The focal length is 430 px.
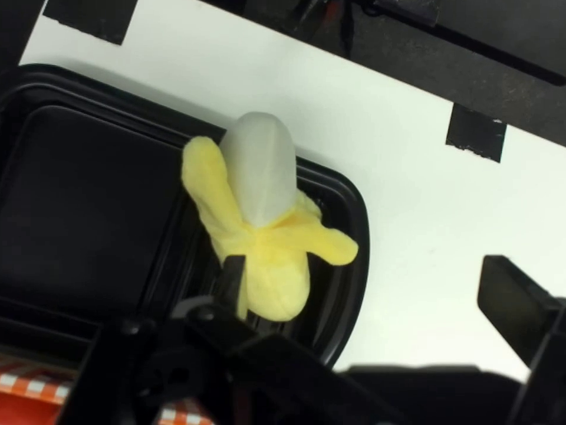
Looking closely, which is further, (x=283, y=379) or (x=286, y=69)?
(x=286, y=69)

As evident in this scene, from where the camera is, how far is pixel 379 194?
313 mm

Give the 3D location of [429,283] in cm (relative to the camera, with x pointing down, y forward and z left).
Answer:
(5.2, 31.9, -10.7)

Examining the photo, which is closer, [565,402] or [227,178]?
[565,402]

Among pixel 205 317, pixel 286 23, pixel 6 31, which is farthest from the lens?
pixel 286 23

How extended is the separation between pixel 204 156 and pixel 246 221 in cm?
3.8

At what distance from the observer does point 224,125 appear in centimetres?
28.9

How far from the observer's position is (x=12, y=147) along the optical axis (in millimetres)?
255

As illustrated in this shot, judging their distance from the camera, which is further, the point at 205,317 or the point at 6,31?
the point at 6,31

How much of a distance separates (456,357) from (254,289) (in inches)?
7.00

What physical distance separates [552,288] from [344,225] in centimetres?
18.8

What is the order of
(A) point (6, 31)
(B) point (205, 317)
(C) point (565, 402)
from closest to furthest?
1. (C) point (565, 402)
2. (B) point (205, 317)
3. (A) point (6, 31)

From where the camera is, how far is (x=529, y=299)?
128mm

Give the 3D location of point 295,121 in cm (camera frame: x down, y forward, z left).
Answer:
(-6.3, 30.0, -0.9)

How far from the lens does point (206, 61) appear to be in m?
0.288

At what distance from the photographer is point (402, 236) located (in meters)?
0.315

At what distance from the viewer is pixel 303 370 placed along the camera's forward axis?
0.086 meters

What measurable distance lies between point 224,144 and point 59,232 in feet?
0.392

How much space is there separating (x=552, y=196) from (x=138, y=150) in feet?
1.033

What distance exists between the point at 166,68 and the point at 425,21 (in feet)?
0.604

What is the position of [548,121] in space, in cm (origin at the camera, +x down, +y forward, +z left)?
(-26.1, 125.0, -76.0)

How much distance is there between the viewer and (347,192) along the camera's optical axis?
0.276 m

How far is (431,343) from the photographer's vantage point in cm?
31.7
